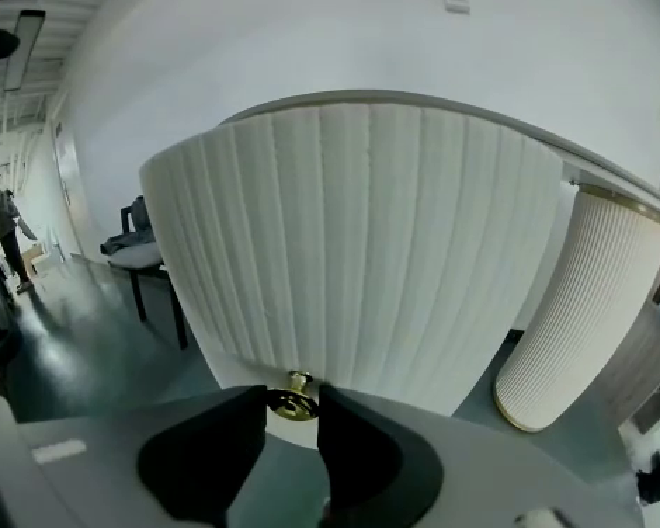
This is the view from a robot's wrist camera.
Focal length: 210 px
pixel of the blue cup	No blue cup visible.
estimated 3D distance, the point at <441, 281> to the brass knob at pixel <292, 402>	0.088 m.
